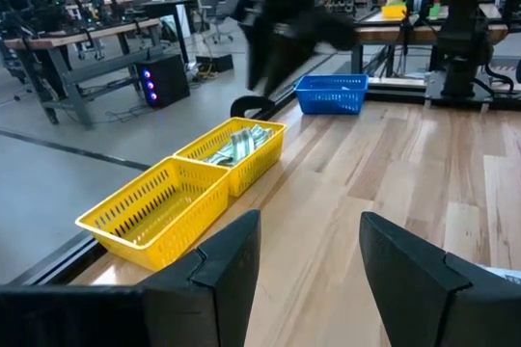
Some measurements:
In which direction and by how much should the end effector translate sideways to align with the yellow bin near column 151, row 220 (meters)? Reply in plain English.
0.19 m left, roughly.
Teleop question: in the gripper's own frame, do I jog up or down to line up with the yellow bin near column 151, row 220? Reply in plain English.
It's down.
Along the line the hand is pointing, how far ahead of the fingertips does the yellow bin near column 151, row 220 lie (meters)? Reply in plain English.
0.28 m.
